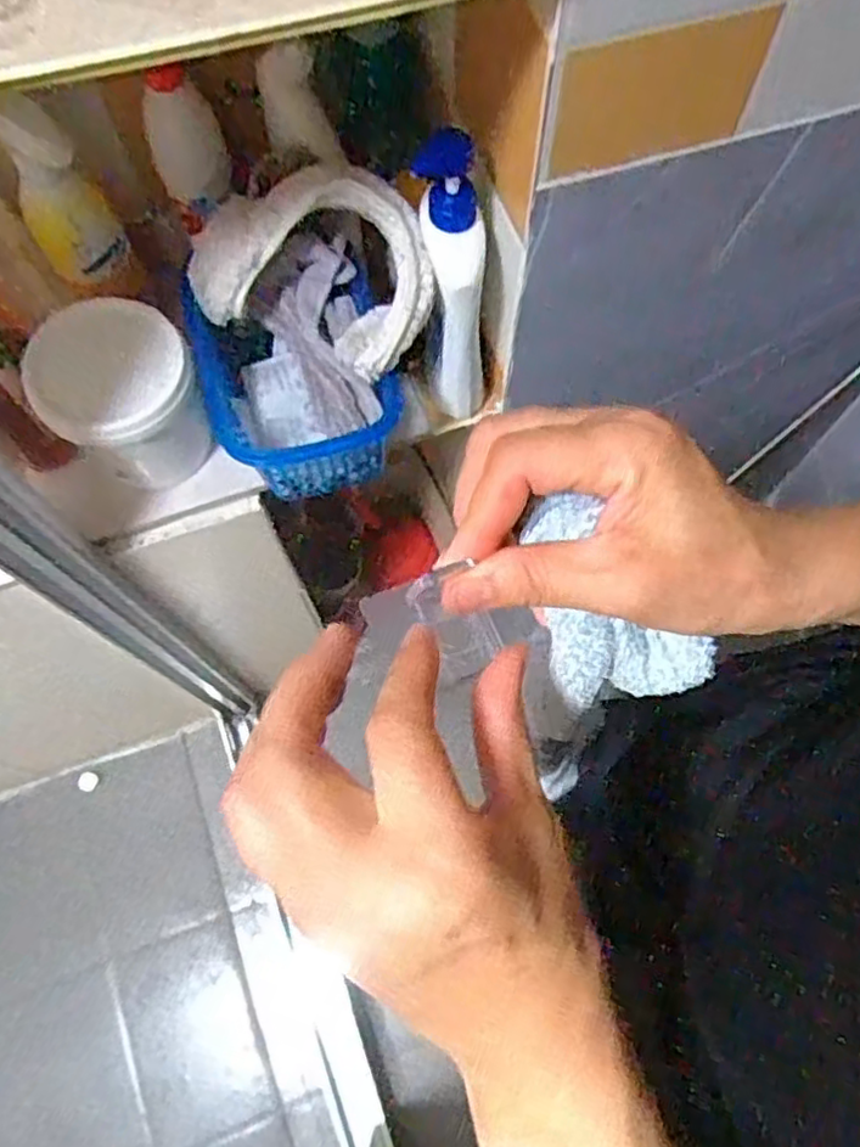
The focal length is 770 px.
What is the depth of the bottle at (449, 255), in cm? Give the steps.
Edge pixels: (442, 128), (468, 419)
Actual size ≈ 24.5 cm
Size in pixels = √((468 − 442)² + (419 − 128)²) = 292 px
Depth = focal length × actual size ÷ size in pixels = 770 × 24.5 ÷ 292 = 64.6 cm
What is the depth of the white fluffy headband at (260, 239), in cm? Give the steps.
Edge pixels: (194, 237), (426, 326)
Actual size ≈ 19.9 cm
Size in pixels = √((426 − 194)² + (326 − 237)²) = 248 px
Depth = focal length × actual size ÷ size in pixels = 770 × 19.9 ÷ 248 = 61.8 cm
